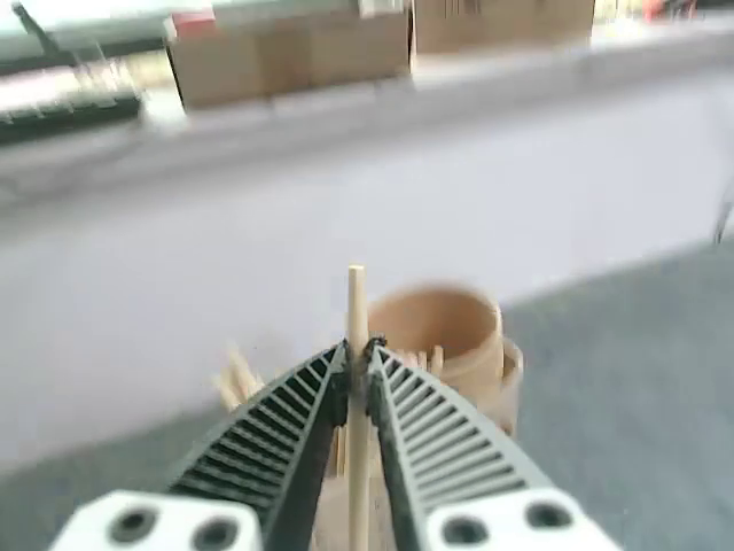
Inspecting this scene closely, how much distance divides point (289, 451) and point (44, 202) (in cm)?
37.7

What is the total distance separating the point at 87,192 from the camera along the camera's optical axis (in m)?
0.394

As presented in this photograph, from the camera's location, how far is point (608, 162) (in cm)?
56.4

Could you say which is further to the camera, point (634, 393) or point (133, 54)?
point (133, 54)

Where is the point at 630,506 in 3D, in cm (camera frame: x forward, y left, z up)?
(36.6, -18.6, -16.4)

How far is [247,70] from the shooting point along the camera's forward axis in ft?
1.241

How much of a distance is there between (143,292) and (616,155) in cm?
49.7

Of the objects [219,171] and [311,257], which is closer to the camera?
[219,171]

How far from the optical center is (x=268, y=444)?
9.5 cm

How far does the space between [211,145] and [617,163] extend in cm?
43.1

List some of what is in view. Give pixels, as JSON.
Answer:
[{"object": "single wooden chopstick", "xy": [356, 307]}]

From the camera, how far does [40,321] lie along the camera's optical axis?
42.3 cm

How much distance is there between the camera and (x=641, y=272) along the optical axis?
63.0 cm

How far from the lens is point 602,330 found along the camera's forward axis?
544 millimetres

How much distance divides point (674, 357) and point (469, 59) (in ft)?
1.110

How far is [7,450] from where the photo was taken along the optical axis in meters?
0.457

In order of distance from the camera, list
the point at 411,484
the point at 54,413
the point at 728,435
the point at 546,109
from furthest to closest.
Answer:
the point at 546,109, the point at 54,413, the point at 728,435, the point at 411,484

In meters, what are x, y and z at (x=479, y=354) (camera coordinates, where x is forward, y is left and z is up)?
(0.245, -0.054, -0.038)
